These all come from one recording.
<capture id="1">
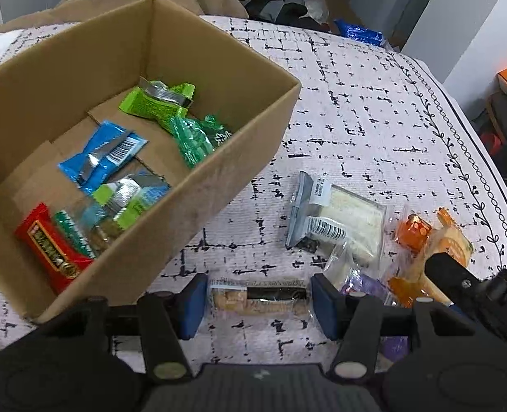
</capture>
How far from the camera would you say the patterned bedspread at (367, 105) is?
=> 32.8 cm
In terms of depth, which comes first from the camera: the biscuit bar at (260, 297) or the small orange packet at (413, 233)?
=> the biscuit bar
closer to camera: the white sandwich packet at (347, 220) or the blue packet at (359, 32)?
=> the white sandwich packet
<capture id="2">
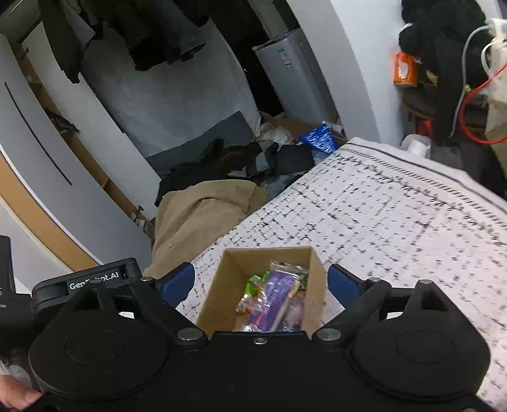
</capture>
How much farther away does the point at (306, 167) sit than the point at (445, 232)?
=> 103.9 cm
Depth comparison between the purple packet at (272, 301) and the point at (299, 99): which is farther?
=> the point at (299, 99)
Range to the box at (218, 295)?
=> 34.5 cm
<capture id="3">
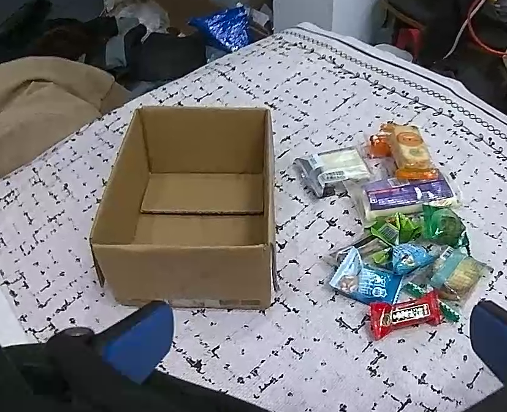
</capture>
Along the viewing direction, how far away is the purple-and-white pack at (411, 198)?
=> 46.5 cm
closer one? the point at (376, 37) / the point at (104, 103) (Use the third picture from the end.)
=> the point at (104, 103)
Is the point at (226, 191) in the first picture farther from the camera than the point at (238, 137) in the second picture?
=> no
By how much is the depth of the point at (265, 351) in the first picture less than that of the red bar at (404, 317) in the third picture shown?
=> 20.3 cm
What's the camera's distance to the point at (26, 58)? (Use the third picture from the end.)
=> 14.1 cm
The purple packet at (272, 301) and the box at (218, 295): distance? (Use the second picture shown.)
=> 9.1 cm
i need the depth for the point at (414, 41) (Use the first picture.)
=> 74.7 cm
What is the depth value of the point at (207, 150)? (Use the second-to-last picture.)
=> 170.6 cm
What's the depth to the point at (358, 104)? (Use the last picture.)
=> 62.1 cm
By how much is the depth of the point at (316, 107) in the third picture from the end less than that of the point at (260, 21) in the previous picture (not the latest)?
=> 125.4 cm
